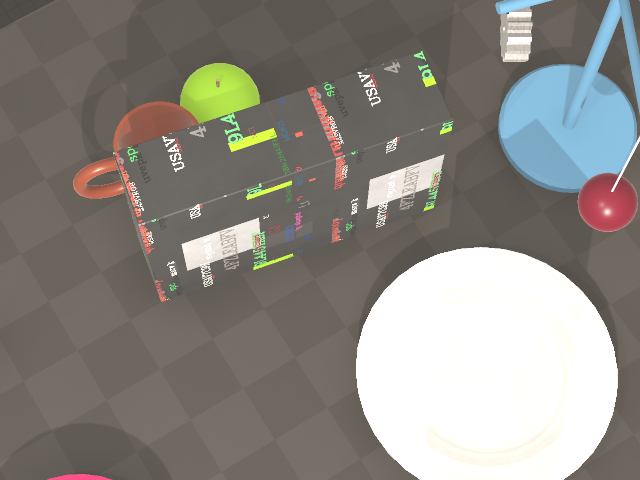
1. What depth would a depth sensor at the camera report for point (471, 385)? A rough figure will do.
approximately 1060 mm
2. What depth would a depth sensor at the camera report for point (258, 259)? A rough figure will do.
approximately 1077 mm
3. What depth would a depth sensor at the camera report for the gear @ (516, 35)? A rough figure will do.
approximately 912 mm
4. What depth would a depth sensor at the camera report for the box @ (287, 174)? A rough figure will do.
approximately 951 mm
